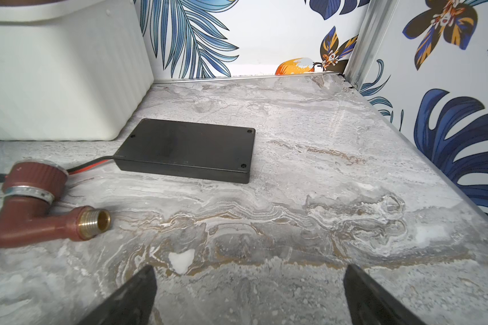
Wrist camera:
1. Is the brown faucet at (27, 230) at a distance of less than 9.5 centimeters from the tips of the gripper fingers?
no
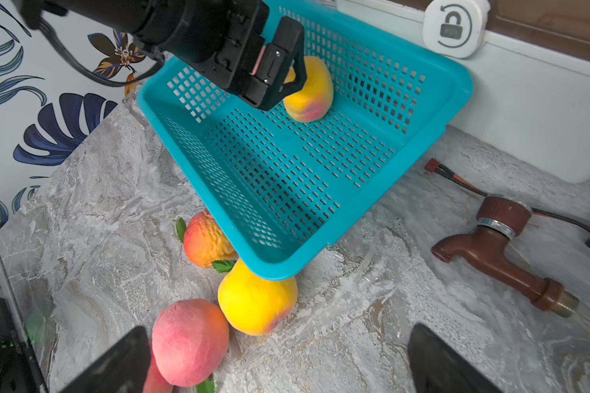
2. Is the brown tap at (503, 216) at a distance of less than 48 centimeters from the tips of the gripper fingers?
yes
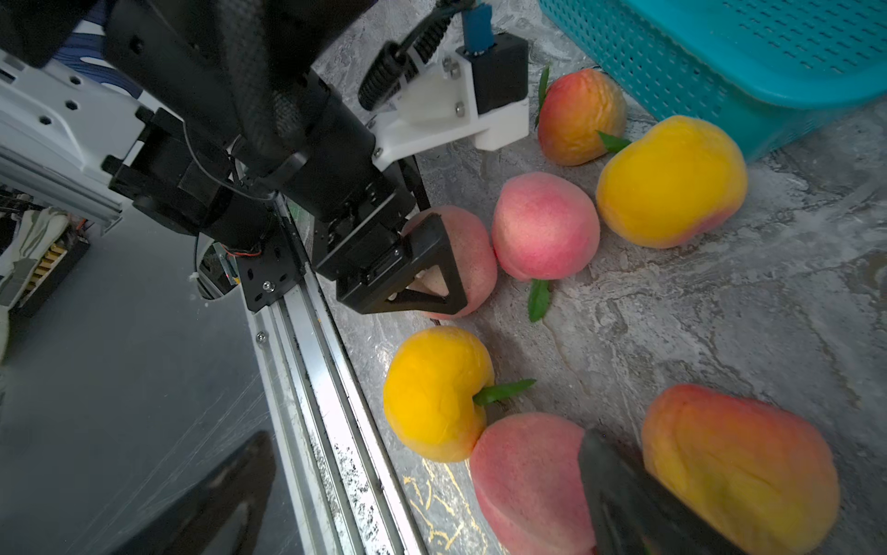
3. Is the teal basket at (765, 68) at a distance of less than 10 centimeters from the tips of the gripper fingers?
no
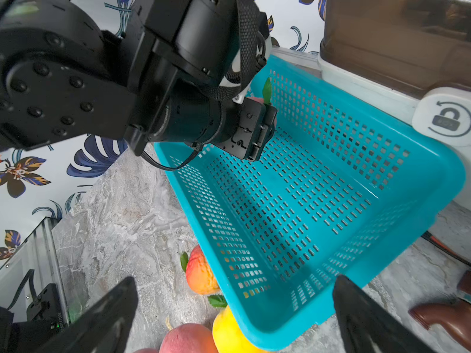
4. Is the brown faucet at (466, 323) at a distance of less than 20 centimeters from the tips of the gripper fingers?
no
